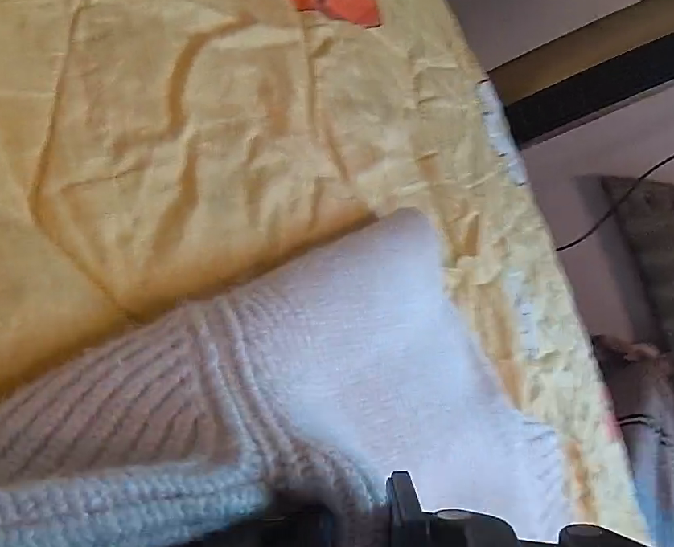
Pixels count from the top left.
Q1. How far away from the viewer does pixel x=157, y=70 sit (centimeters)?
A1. 18.9 centimeters

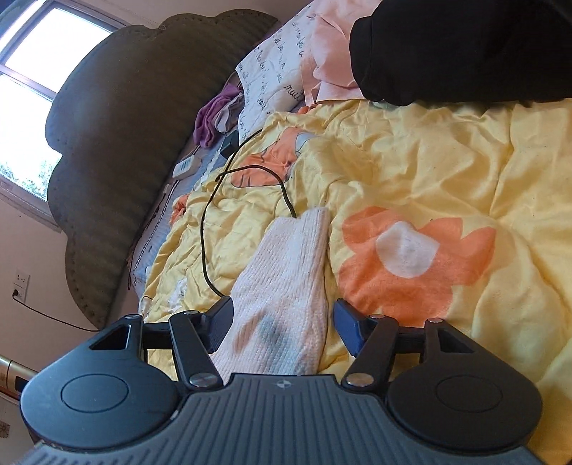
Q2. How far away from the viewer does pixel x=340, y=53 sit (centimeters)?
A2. 27.0 centimeters

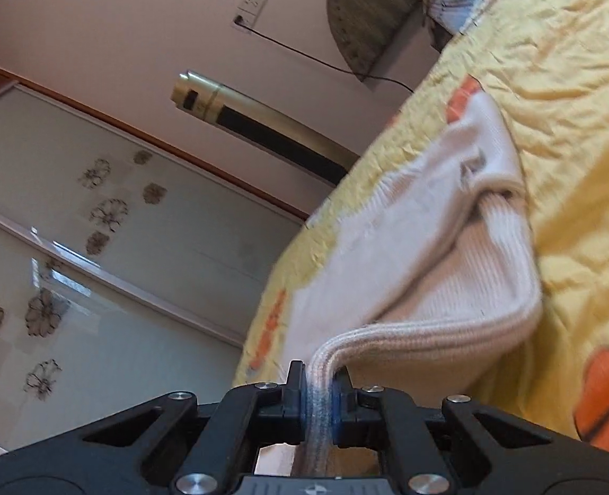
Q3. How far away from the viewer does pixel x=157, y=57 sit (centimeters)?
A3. 147.5 centimeters

